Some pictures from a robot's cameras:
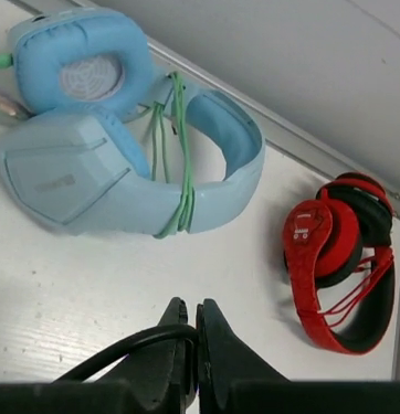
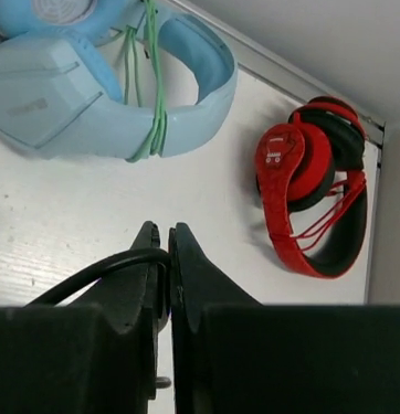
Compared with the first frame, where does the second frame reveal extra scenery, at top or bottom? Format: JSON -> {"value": "bottom"}
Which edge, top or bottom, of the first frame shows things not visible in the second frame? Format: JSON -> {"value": "top"}
